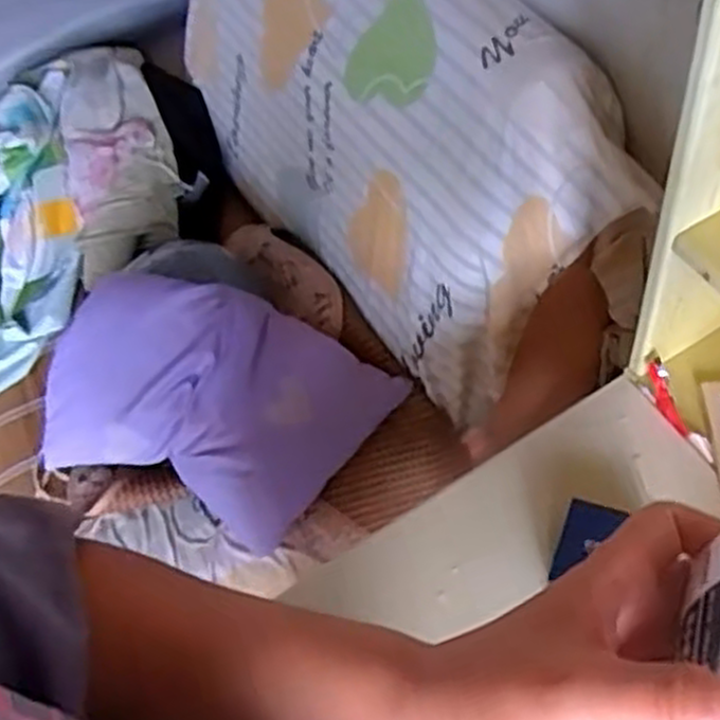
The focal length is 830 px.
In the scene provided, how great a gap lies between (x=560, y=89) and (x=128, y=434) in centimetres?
70.7

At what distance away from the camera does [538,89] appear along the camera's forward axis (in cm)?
91.9

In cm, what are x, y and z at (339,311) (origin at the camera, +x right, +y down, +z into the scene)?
(-2.6, -7.3, 123.3)

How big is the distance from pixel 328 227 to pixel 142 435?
1.290ft

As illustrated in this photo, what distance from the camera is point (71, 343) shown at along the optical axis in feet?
3.872

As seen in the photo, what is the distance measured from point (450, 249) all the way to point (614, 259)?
0.769ft

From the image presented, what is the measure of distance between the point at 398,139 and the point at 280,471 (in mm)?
463

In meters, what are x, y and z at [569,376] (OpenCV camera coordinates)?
(0.332, 0.024, 1.275)

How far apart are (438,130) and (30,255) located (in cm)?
75.9

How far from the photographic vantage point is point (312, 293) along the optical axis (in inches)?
49.63

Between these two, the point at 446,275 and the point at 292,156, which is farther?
the point at 292,156

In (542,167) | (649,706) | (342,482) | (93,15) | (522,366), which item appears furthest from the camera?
(93,15)

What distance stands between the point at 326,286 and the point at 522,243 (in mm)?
371

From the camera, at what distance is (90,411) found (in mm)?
1147

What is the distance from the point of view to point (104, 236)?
1.430 meters

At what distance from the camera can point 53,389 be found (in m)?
1.160

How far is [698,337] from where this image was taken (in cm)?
81.8

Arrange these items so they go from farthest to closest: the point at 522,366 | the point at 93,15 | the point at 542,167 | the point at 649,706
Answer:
1. the point at 93,15
2. the point at 522,366
3. the point at 542,167
4. the point at 649,706

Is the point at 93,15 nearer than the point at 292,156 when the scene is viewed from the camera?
No

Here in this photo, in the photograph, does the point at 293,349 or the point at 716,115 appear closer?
the point at 716,115

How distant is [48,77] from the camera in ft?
5.013

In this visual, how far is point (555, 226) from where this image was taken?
3.278 feet

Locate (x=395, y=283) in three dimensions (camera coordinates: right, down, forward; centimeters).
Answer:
(5.2, -10.8, 114.2)
